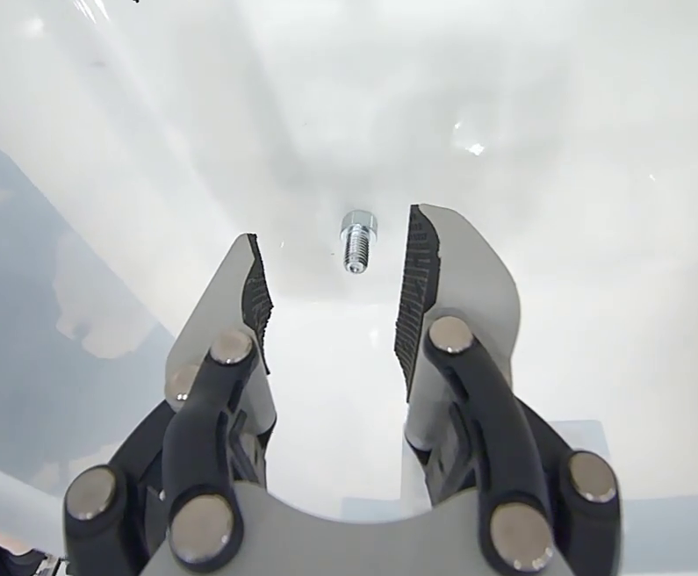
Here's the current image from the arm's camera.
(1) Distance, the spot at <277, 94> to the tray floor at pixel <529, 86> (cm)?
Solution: Around 6.7 centimeters, point to point.
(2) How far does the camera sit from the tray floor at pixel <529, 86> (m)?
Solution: I'd say 0.102 meters.
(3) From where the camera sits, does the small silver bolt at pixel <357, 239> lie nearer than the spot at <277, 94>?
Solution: no
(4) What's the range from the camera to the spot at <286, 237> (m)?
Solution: About 0.154 meters.
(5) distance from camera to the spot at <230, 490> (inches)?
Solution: I'd estimate 2.6 inches.
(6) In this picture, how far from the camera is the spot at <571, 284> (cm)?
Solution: Its depth is about 15.9 centimeters.
